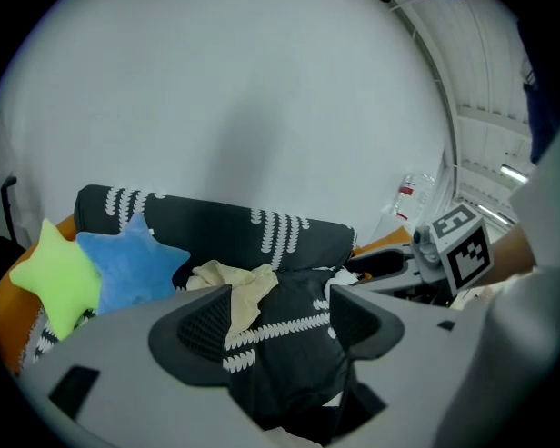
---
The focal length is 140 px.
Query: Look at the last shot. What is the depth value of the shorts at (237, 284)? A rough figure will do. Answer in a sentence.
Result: The picture puts the shorts at (237, 284) at a depth of 19 inches.
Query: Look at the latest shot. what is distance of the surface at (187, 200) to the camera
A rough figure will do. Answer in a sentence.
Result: In camera coordinates, the surface at (187, 200) has a depth of 18 inches.
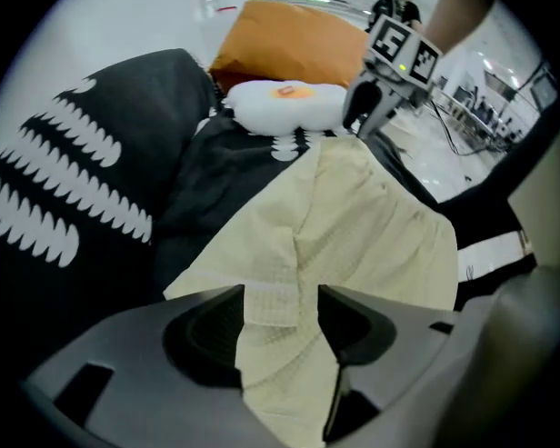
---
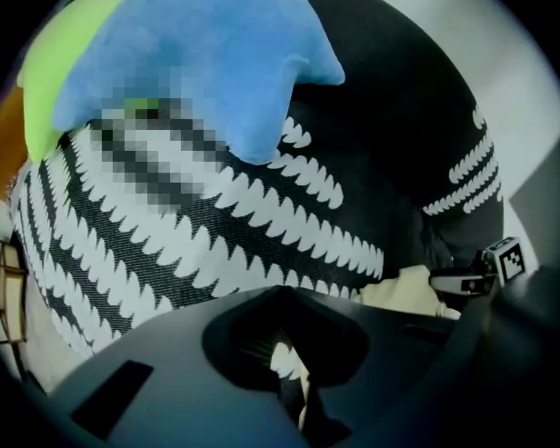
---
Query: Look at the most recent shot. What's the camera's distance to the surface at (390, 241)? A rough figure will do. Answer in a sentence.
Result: In camera coordinates, the surface at (390, 241) has a depth of 7 inches.
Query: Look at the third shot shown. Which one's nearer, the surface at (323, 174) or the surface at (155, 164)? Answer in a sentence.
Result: Of the surface at (323, 174) and the surface at (155, 164), the shallower in depth is the surface at (155, 164).
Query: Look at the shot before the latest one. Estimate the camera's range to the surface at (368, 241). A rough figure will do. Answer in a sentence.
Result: From the lens, the surface at (368, 241) is about 6 inches away.
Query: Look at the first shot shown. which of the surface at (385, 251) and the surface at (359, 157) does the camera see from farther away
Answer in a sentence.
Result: Of the surface at (385, 251) and the surface at (359, 157), the one sitting further away is the surface at (359, 157).
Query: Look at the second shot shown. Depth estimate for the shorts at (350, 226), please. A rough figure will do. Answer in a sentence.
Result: The shorts at (350, 226) are at a depth of 7 inches.
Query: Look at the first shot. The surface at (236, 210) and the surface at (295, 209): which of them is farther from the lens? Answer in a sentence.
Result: Of the two, the surface at (236, 210) and the surface at (295, 209), the farther is the surface at (295, 209).
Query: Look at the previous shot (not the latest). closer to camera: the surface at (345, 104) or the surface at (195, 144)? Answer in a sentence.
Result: Weighing the surface at (345, 104) against the surface at (195, 144) for camera distance, the nearer is the surface at (345, 104).
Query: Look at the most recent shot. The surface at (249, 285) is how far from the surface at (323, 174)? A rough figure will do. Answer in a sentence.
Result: The segment joining the surface at (323, 174) and the surface at (249, 285) has a length of 6 inches.
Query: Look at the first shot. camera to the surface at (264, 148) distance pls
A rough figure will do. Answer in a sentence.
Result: Looking through the camera, the surface at (264, 148) is about 19 inches away.
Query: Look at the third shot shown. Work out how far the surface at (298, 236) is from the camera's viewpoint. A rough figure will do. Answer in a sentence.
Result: The surface at (298, 236) has a depth from the camera of 5 inches.
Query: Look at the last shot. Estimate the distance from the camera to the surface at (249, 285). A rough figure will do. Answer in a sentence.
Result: The scene depth at the surface at (249, 285) is 4 inches.
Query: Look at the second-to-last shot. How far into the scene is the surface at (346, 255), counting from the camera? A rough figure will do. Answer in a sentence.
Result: The surface at (346, 255) sits 6 inches from the camera.
